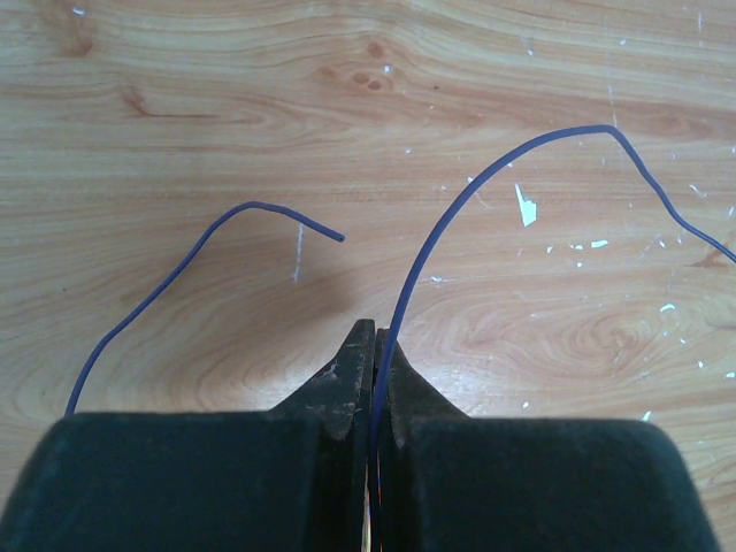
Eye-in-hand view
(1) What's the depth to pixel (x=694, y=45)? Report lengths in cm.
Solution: Approximately 19.5 cm.
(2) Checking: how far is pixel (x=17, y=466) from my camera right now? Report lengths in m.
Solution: Approximately 0.141 m.
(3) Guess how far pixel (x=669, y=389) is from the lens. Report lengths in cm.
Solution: Approximately 23.0 cm.
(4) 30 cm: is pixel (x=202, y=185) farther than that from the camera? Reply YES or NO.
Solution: NO.
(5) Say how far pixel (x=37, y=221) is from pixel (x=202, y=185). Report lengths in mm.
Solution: Approximately 48 mm.
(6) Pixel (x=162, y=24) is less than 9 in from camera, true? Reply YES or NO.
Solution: YES.
